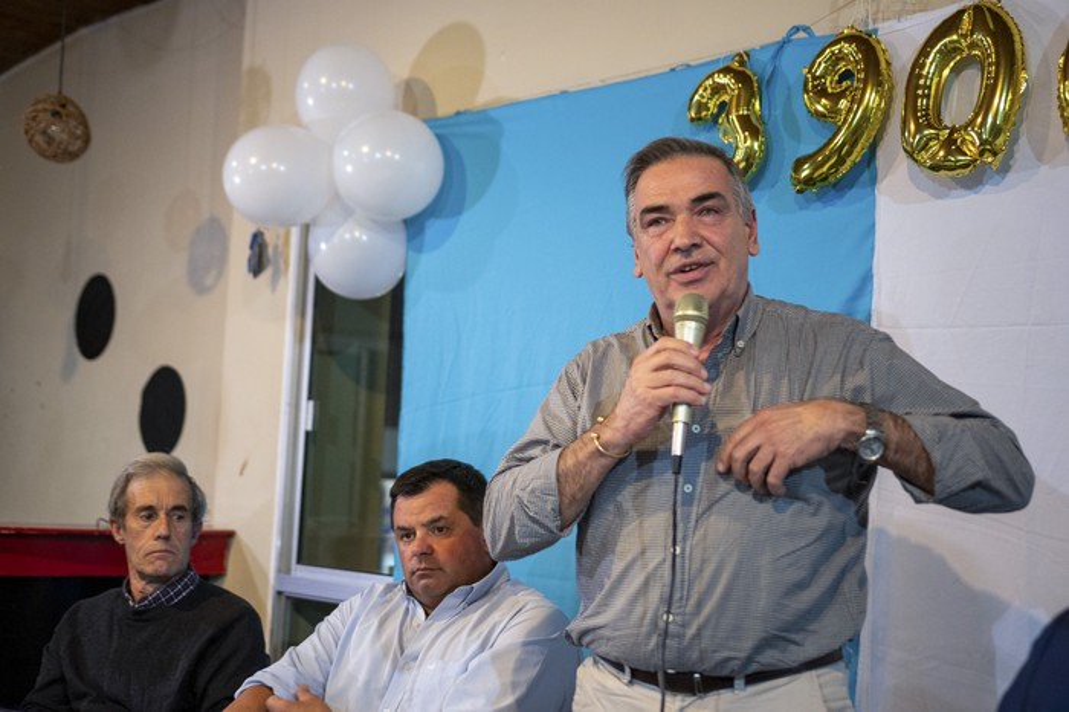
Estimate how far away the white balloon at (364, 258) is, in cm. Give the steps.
Opposite edges: (310, 257), (406, 256)
Actual size ≈ 33.7 cm
Size in pixels = √((406 - 310)² + (257 - 256)²) = 96 px
Focal length ≈ 1090 px
Depth = focal length × actual size / size in pixels = 1090 × 33.7 / 96 = 382.6 cm
